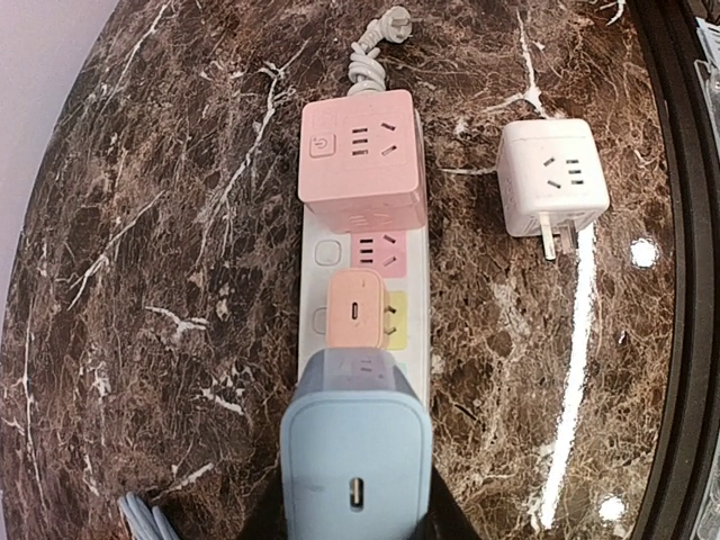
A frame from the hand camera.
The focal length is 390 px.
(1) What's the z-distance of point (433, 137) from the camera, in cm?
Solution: Depth: 26.7 cm.
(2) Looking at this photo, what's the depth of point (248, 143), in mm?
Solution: I'd say 307 mm.
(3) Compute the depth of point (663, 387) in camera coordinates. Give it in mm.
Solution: Roughly 194 mm from the viewpoint.
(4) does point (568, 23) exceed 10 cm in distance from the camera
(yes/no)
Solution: Yes.
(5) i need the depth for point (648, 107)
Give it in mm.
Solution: 227 mm, roughly.
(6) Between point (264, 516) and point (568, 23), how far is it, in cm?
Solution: Straight line: 39.5 cm.
